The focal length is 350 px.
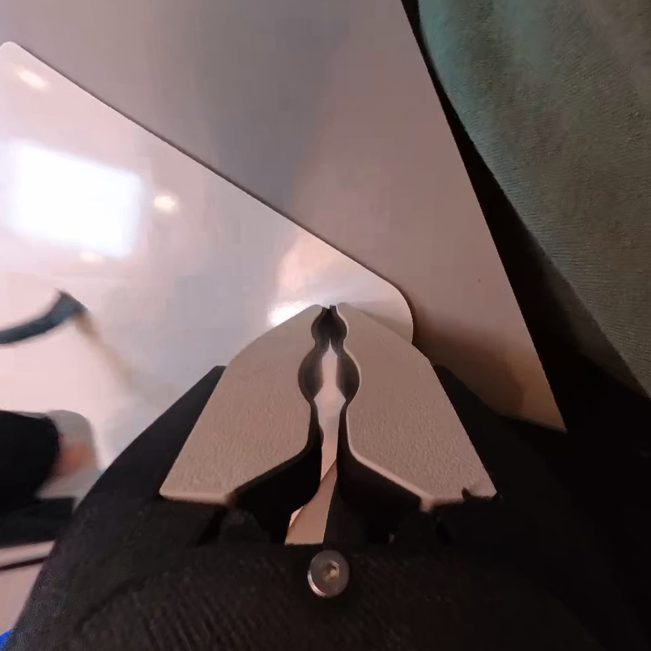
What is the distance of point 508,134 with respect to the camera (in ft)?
0.364

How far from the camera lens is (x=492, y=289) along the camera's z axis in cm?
12.5

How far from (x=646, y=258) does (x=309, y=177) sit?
0.118m

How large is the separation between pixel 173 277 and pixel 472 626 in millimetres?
185

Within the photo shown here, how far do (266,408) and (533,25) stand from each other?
0.128 m

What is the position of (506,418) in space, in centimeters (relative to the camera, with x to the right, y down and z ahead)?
(6.5, 3.3, 12.3)

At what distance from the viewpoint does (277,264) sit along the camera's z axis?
0.160 metres

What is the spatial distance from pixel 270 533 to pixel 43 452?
0.096m

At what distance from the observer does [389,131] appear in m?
0.137

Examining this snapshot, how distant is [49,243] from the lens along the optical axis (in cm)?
22.6

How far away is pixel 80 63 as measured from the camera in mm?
202

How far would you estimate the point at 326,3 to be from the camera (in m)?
0.143

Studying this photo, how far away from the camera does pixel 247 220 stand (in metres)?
0.165

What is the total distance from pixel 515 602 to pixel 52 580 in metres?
0.067

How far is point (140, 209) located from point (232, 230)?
0.062m

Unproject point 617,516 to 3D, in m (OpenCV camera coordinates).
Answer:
(0.088, 0.057, 0.102)

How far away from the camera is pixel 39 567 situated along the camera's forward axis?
0.261 metres

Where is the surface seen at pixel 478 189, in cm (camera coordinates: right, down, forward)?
(5.5, -5.0, 12.7)
